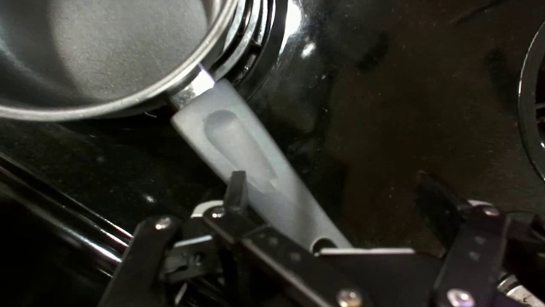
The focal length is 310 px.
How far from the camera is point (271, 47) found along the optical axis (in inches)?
10.32

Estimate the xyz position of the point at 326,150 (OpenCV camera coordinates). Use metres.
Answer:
(0.047, -0.003, 0.278)

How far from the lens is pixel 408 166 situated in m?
0.29

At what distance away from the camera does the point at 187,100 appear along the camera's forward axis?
176 mm

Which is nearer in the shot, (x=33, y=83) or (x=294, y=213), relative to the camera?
(x=294, y=213)

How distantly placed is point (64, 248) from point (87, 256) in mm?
17

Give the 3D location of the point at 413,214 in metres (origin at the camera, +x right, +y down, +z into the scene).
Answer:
(0.131, 0.057, 0.294)

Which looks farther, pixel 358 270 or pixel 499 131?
pixel 499 131

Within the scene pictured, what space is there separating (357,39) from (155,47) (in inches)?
6.68

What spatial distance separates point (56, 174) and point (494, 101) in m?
0.39

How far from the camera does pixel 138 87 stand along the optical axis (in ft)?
0.76

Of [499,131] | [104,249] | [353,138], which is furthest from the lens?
[499,131]

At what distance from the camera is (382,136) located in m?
0.29

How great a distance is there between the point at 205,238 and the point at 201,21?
185 millimetres

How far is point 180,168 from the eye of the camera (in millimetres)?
254

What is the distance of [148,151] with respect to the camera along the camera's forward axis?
250mm

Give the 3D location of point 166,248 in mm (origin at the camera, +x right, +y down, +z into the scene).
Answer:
(-33, 29, 95)

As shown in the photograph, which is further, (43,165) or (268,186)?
(43,165)

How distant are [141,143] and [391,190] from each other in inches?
8.78

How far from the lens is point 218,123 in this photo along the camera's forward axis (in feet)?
0.57

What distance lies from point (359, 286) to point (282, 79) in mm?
218

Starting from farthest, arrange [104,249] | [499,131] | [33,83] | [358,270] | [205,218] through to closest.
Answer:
[499,131]
[104,249]
[33,83]
[205,218]
[358,270]

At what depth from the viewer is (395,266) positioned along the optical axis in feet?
0.29
